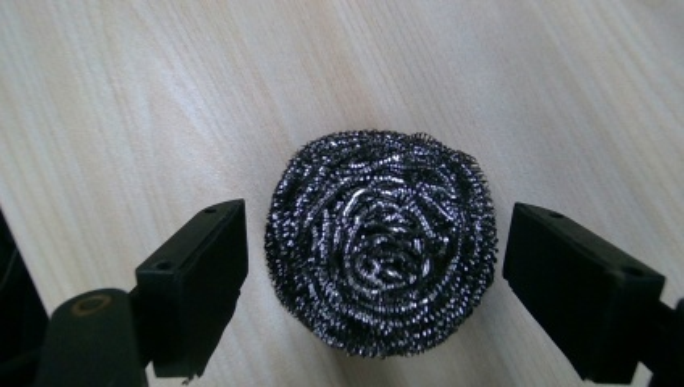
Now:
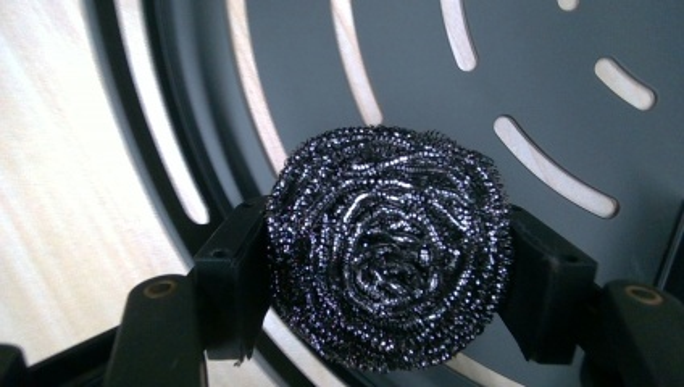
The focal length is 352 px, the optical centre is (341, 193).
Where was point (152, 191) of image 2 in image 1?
out of view
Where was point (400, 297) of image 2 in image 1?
moved
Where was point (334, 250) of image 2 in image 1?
moved
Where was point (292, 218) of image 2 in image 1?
moved
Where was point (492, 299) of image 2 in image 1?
on the gripper
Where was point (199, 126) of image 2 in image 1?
out of view
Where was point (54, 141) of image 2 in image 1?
out of view
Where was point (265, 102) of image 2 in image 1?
out of view
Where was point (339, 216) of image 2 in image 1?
moved
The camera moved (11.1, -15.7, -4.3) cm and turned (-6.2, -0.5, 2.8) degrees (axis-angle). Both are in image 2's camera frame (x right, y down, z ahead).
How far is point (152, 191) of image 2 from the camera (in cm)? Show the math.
Match in image 1: out of view, so can't triangulate
Depth ≈ 14.5 cm
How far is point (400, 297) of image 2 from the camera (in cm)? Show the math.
Match in image 1: it moved, so can't triangulate
Depth ≈ 6.3 cm
